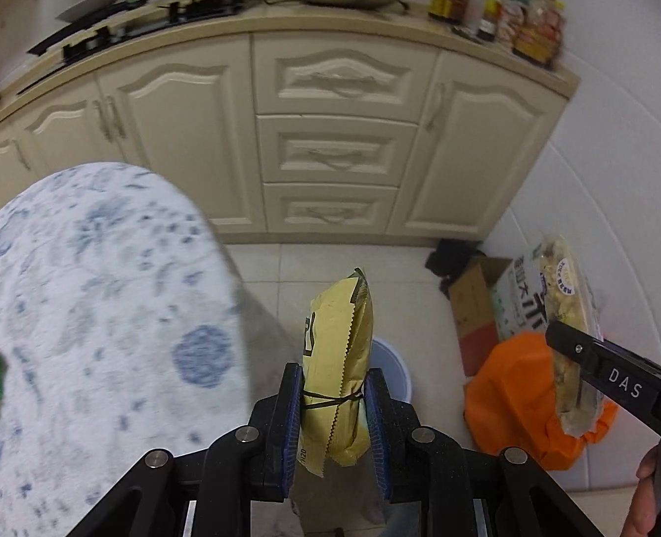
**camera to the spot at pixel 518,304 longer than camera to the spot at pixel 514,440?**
Yep

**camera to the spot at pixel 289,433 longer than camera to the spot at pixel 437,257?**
Nope

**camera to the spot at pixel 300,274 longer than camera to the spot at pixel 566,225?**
Yep

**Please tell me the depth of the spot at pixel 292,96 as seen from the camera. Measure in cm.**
65.9 centimetres

